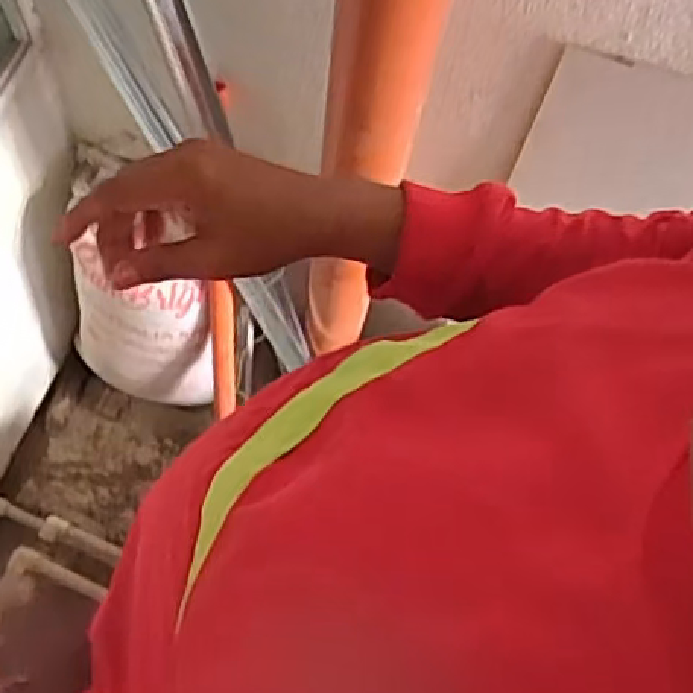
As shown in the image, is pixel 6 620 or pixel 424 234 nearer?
pixel 424 234

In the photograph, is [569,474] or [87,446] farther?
[87,446]

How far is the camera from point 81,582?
1.633m

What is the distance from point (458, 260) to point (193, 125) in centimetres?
85.4

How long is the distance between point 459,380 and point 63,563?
4.955 ft

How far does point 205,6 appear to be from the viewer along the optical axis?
1063 millimetres

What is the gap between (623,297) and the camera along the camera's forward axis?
30.7 cm

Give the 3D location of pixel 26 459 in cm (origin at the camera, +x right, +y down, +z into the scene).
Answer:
(-72.1, 25.6, 186.9)

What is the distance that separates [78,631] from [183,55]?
1.099 meters

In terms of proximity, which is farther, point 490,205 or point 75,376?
point 75,376

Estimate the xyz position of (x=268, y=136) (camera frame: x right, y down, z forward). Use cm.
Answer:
(-11.4, -30.5, 123.4)

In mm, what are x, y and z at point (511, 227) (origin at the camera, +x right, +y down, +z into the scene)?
(90, -65, 479)

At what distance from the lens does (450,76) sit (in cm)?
102.3

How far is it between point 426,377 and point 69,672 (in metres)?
1.473

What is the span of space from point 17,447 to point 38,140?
0.801 m

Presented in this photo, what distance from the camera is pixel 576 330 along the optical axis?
30.2cm

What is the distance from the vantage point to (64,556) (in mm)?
1656

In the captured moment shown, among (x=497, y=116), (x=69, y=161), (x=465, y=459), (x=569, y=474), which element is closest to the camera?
(x=569, y=474)

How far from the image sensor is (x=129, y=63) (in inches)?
44.95

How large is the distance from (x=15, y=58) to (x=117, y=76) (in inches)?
6.98

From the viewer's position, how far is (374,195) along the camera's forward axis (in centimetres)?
48.0

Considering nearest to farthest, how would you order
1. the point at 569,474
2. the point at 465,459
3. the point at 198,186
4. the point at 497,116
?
the point at 569,474 → the point at 465,459 → the point at 198,186 → the point at 497,116

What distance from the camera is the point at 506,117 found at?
1050 mm
